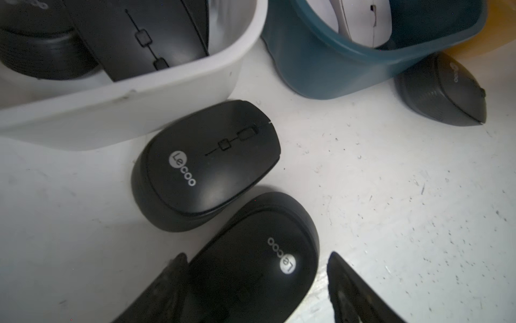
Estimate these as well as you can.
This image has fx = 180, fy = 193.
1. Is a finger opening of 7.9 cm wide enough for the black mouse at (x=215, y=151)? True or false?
True
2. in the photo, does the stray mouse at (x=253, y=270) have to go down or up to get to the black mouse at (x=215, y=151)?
up
